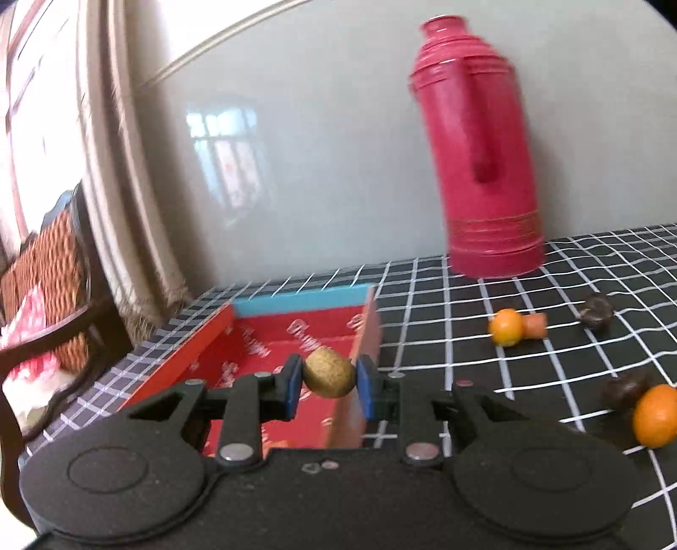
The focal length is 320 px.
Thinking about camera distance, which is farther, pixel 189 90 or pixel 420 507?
pixel 189 90

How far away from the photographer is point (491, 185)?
0.333 m

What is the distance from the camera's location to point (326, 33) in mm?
432

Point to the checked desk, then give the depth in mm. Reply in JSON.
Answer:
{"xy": [444, 338], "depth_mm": 289}

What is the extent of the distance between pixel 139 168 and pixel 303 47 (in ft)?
1.388

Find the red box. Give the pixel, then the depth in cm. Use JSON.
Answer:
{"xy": [271, 351], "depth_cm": 34.1}

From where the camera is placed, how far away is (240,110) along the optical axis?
0.534m

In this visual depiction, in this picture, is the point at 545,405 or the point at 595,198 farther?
the point at 595,198

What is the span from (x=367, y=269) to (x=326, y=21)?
18.56 inches

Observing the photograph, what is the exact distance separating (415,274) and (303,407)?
0.933ft

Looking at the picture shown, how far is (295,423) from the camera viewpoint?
22.9 centimetres

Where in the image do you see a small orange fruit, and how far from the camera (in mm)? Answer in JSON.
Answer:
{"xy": [506, 327], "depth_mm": 235}

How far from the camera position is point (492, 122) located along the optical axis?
29.9 cm

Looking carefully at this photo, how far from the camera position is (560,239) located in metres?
0.429

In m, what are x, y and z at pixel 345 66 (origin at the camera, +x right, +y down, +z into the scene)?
(0.023, -0.384, 0.452)

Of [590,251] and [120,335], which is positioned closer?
[590,251]

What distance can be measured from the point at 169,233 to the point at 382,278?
1.716ft

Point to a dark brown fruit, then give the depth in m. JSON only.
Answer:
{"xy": [597, 312], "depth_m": 0.210}

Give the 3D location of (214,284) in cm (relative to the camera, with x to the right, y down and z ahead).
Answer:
(-27.6, -0.6, 70.0)

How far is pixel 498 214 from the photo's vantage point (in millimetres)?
345

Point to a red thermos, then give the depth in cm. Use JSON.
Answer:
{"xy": [482, 148], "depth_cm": 29.7}

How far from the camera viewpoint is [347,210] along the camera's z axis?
551 millimetres
